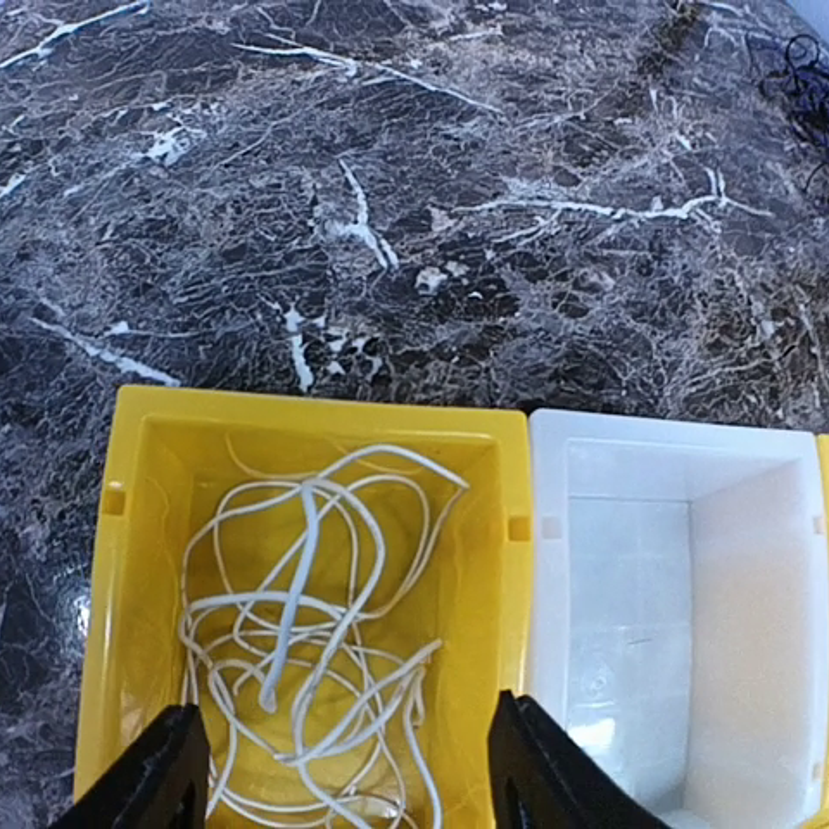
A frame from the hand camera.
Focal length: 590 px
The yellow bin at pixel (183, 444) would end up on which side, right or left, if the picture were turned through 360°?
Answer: left
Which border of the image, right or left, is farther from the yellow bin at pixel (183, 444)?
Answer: right
